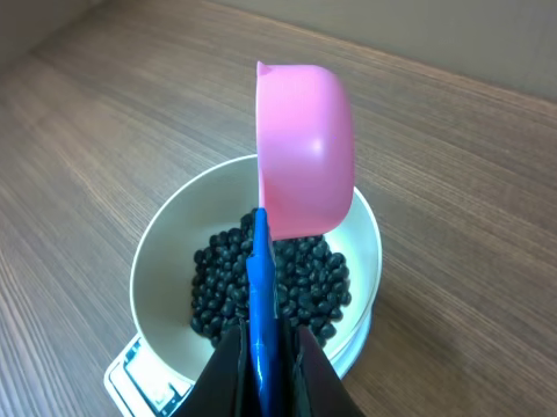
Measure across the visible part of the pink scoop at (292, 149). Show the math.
Physical size ~ 3.3 cm
Edge pixels: (258, 151), (353, 148)
Size in pixels = sqrt((353 - 258)**2 + (151 - 148)**2) = 95 px
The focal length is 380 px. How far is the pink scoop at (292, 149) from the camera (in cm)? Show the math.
Depth = focal length * physical size / size in pixels = 380 * 3.3 / 95 = 13.2 cm
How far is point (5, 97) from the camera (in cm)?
66.6
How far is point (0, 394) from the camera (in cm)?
34.9
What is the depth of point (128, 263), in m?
0.394
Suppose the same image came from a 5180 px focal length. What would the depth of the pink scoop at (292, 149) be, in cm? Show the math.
Depth = focal length * physical size / size in pixels = 5180 * 3.3 / 95 = 179.9 cm
